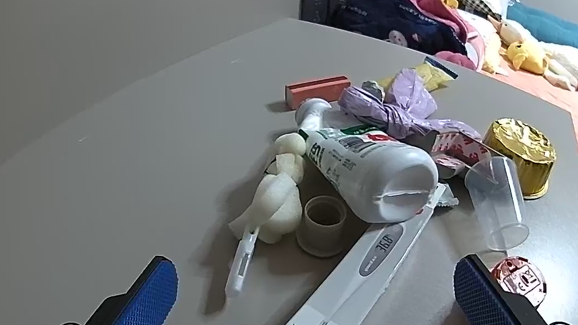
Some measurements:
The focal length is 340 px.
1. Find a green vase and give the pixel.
The camera can't see the green vase from here.
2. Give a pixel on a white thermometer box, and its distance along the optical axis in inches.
[342, 307], 6.4 inches
